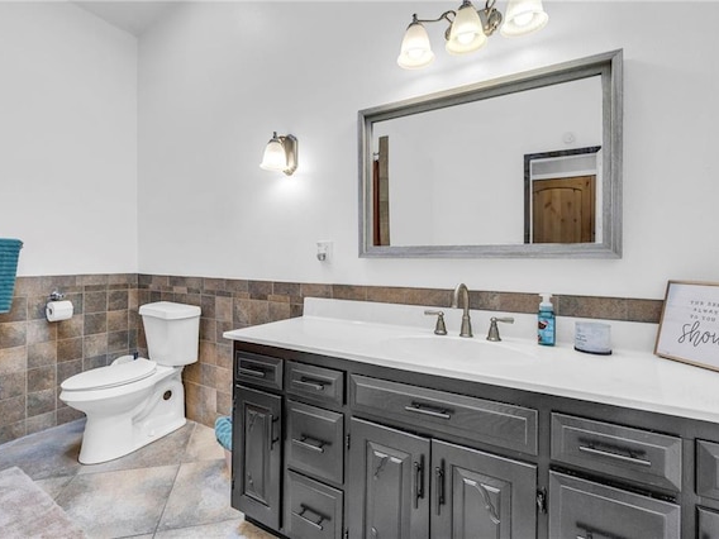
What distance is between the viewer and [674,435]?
862 mm

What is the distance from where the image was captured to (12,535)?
1.47 meters

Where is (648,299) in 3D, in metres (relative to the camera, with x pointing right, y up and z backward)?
(1.00, -0.10, -1.30)

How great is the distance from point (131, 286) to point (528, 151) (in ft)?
9.41

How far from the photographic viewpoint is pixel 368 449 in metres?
1.24

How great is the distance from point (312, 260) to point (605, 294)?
133 centimetres

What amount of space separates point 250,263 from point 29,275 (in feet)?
4.72

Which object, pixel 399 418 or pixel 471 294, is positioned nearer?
pixel 399 418

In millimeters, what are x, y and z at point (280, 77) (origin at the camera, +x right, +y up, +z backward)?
(-457, 1102, -2102)

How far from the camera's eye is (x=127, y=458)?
81.9 inches

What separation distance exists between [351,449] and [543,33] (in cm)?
171

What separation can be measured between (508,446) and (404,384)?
0.33m

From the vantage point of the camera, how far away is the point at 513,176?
5.00ft

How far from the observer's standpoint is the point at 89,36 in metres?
2.57

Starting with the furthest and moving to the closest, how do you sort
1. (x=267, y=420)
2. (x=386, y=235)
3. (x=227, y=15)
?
(x=227, y=15)
(x=386, y=235)
(x=267, y=420)

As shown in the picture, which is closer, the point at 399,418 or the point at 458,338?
the point at 399,418

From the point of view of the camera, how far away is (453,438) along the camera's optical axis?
3.64 ft

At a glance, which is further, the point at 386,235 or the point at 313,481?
the point at 386,235

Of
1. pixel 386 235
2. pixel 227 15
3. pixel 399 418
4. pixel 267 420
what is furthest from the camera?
pixel 227 15

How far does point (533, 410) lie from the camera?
100 cm

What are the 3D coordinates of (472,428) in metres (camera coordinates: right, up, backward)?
(0.32, -0.46, -1.07)

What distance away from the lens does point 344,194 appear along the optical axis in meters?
1.90

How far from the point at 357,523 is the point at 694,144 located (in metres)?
1.69
